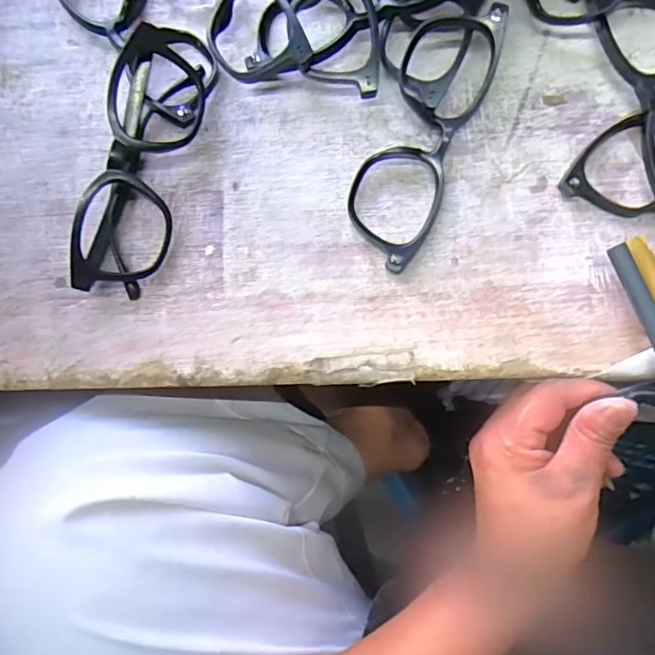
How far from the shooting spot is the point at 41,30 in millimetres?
321

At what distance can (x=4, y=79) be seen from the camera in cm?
31.9

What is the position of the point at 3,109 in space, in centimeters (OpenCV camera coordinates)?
(-19.2, -12.9, 31.7)

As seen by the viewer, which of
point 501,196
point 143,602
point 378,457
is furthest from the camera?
point 378,457

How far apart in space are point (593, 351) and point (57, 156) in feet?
1.023

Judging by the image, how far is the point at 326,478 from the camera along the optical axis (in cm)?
38.7

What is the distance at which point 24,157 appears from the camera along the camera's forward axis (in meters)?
0.310

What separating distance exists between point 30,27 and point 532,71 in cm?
29.5

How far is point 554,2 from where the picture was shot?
0.298 m

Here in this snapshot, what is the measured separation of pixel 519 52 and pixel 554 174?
7.2 cm

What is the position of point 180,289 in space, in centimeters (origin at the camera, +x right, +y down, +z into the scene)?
(-8.1, -2.1, 29.4)

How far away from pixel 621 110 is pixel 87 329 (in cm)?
31.1

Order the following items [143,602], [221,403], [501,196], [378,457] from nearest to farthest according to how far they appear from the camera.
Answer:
[143,602] → [501,196] → [221,403] → [378,457]

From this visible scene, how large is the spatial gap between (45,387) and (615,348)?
30.1 centimetres

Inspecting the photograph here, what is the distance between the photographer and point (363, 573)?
0.552 m

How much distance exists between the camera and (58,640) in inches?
9.72

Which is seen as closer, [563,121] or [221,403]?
[563,121]

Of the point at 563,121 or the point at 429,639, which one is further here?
the point at 563,121

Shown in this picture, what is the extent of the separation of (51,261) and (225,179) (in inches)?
4.27

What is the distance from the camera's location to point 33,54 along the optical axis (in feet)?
1.048

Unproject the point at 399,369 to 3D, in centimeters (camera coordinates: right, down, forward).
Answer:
(3.7, 2.2, 28.0)

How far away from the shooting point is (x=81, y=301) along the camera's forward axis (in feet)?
0.976
